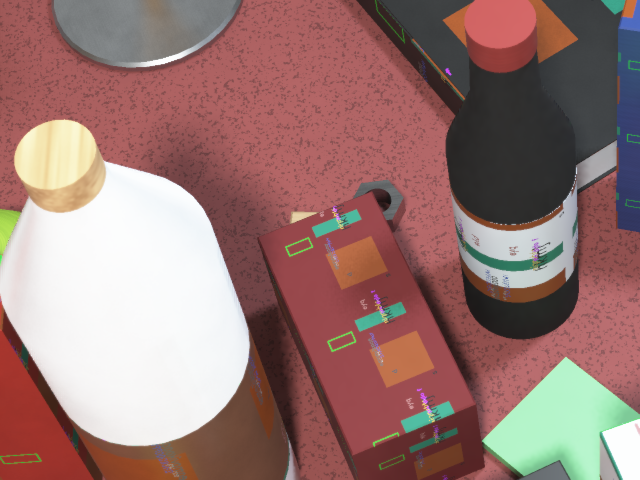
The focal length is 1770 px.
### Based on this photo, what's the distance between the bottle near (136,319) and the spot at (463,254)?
25.1 cm

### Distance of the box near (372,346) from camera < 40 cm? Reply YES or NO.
NO

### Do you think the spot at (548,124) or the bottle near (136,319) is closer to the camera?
the bottle near (136,319)

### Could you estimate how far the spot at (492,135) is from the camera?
78.3 cm

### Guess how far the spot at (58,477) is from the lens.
89.1 cm

